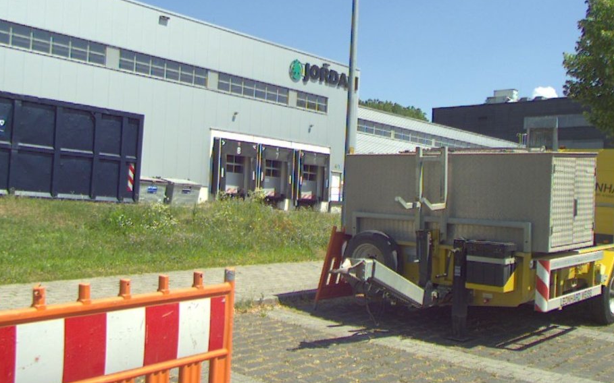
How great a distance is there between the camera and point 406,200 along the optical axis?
7.51 meters

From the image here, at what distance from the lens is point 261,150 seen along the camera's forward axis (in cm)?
4437

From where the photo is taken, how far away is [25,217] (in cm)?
1239

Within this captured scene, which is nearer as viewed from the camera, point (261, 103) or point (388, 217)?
point (388, 217)

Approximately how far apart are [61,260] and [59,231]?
214cm

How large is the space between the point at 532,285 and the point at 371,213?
2.03m

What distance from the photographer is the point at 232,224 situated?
14786 mm

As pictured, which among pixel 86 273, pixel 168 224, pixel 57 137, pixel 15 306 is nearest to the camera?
pixel 15 306

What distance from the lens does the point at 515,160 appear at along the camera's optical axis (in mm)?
7281

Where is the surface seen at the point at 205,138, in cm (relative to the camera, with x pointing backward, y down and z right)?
(-4154, -320, -643)

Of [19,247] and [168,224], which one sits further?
[168,224]

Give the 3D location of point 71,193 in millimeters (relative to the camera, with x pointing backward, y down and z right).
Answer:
(-14587, 45, -5296)

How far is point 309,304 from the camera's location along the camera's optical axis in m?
8.70

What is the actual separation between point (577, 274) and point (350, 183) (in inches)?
113

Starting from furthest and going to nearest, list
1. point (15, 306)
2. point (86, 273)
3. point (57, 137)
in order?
1. point (57, 137)
2. point (86, 273)
3. point (15, 306)

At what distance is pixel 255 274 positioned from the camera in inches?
412

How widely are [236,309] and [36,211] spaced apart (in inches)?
269

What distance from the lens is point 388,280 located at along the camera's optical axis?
6892 millimetres

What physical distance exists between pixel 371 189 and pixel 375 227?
1.50 ft

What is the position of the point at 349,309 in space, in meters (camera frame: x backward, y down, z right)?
(-8.50, 1.43, 0.52)

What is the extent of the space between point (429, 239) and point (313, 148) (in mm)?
40945

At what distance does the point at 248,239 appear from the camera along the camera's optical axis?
44.2ft

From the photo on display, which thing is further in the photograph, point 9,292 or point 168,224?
point 168,224
